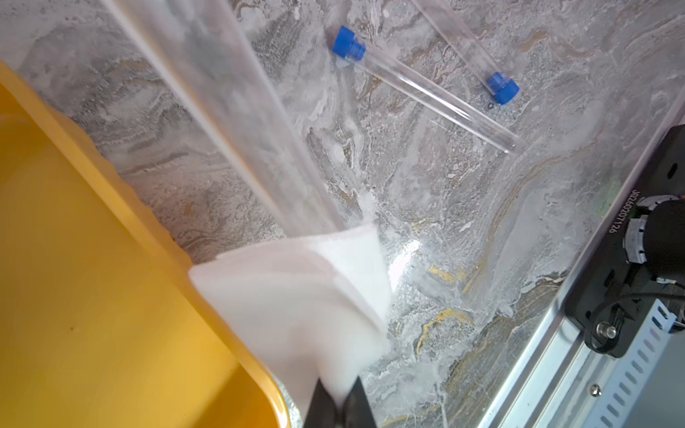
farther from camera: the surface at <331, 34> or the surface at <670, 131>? the surface at <670, 131>
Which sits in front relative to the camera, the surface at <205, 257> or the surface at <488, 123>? the surface at <205, 257>
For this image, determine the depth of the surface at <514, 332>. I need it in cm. 24.3 cm
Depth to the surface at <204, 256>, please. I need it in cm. 18.8 cm
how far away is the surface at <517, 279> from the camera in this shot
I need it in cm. 24.3 cm
